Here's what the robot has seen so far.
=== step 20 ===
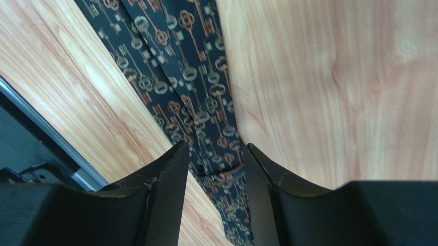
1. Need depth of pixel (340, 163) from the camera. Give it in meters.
0.210
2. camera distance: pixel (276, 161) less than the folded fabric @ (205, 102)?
nope
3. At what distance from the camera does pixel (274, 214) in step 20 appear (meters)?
0.069
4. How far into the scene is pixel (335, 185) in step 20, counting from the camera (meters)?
0.229
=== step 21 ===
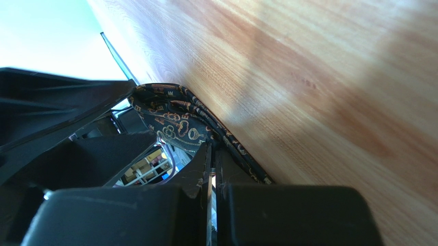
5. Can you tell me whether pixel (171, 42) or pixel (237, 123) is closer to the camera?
pixel (237, 123)
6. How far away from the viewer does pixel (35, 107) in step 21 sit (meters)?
0.129
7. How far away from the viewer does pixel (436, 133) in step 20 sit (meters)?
0.183
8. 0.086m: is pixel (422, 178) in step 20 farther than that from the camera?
yep
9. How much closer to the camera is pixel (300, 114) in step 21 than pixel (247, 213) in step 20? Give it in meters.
0.187
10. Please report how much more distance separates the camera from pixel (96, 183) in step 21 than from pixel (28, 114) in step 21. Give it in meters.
0.045
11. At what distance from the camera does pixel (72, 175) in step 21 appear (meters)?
0.181
